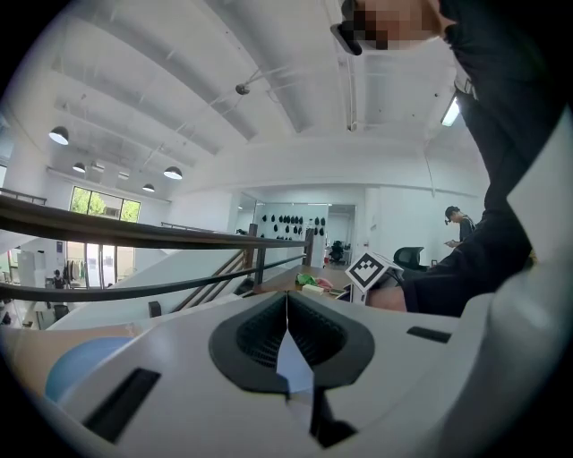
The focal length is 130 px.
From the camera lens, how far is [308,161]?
2754 millimetres

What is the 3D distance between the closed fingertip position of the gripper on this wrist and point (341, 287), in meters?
0.96

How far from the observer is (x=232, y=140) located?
3617mm

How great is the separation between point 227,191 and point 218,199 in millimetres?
415

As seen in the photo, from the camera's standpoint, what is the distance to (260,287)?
76.8 centimetres

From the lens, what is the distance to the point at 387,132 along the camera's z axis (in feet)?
6.87

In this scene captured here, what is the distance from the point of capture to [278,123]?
9.418ft

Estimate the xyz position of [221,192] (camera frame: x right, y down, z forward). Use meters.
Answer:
(-2.026, -1.063, 4.003)

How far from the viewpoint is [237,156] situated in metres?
3.69

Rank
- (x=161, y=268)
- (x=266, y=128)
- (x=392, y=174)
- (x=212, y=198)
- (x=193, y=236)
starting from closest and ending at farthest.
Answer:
(x=193, y=236)
(x=161, y=268)
(x=392, y=174)
(x=266, y=128)
(x=212, y=198)

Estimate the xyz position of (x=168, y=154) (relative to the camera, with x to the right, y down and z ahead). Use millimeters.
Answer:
(-4160, -2571, 3594)

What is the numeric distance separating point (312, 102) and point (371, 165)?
1697mm

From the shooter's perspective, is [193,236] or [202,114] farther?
[202,114]

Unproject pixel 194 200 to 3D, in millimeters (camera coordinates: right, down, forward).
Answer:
(-3458, -969, 4564)

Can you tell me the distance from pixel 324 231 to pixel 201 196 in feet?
14.71

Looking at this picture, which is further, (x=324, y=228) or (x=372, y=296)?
(x=324, y=228)

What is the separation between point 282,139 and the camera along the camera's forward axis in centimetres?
309.5

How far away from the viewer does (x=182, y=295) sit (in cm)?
167.3

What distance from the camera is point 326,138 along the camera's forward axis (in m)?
2.65

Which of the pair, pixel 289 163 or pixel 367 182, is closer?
pixel 367 182

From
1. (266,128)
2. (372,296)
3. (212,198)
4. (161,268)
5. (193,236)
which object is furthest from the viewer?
(212,198)

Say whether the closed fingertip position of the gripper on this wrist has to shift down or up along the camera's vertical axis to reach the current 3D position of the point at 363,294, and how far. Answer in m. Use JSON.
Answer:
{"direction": "down", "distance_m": 0.066}

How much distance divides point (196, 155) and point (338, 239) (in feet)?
24.81

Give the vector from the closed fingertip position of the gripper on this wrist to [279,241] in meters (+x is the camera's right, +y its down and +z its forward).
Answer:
(-0.063, 0.099, 1.185)

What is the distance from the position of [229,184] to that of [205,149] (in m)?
1.65

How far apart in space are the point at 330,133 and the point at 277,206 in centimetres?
318.1

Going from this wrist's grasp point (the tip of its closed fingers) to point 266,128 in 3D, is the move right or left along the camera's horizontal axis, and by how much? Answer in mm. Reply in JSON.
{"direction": "left", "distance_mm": 510}
